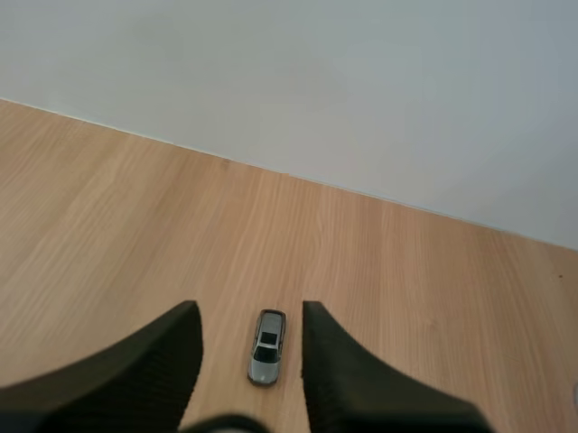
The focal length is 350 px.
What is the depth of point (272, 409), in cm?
28.7
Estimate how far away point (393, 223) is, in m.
0.44
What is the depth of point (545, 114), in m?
0.35
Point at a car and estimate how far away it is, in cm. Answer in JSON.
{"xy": [272, 322], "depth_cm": 31.3}
